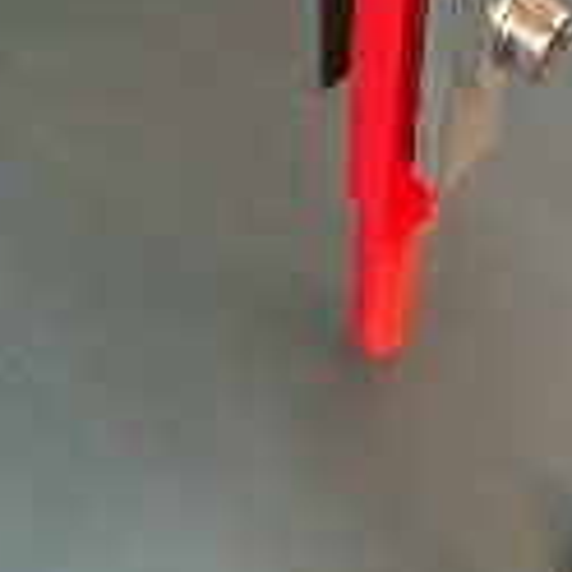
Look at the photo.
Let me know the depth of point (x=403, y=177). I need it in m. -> 0.157 m
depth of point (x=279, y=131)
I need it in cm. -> 23.4 cm
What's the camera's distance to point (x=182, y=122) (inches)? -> 9.3 in
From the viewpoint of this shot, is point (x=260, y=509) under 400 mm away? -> yes
